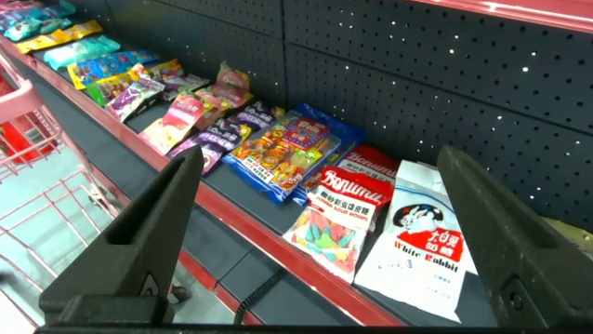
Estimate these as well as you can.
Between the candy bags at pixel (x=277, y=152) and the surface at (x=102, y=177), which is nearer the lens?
The candy bags at pixel (x=277, y=152), by the look of it.
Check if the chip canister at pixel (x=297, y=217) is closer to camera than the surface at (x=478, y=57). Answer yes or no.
I'd need a view that shows the chip canister, and this one doesn't.
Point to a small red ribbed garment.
There isn't a small red ribbed garment in this view.
